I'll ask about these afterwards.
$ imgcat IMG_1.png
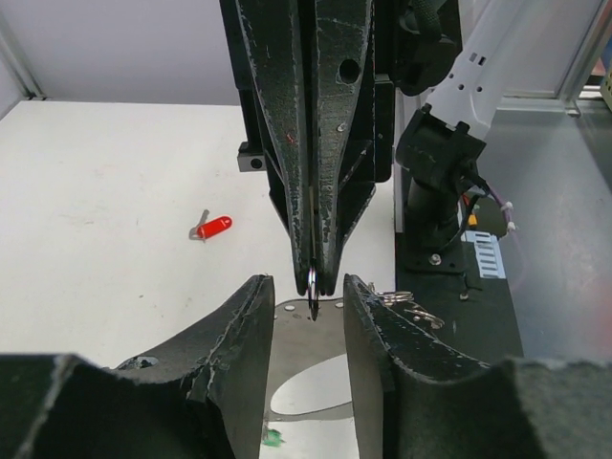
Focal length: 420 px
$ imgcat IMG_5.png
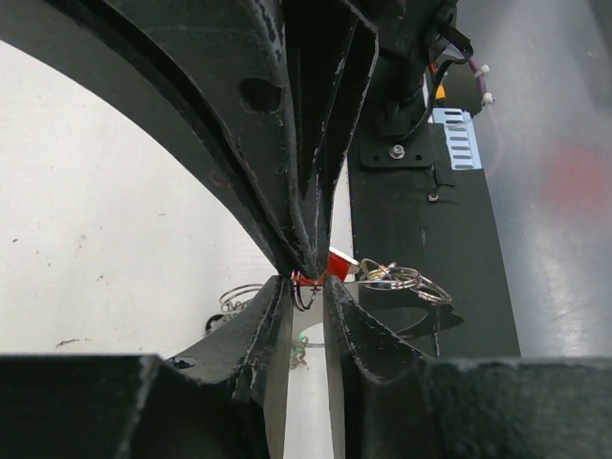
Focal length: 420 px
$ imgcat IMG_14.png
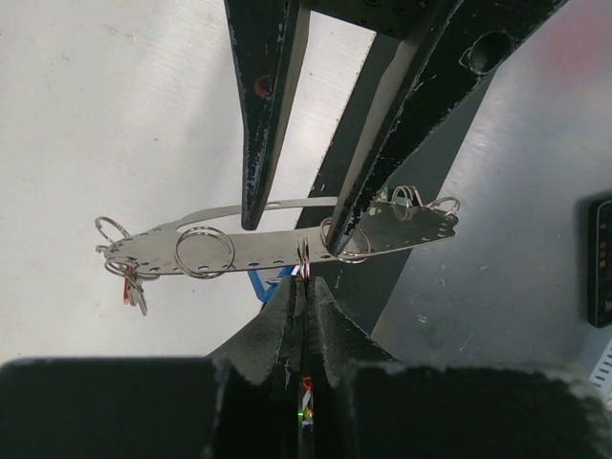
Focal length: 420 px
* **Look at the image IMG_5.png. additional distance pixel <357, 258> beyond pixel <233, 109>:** 0.274 m
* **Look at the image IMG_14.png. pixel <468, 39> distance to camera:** 0.086 m
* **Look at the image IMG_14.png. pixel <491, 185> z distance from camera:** 0.440 m
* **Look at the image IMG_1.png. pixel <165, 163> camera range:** 0.639 m
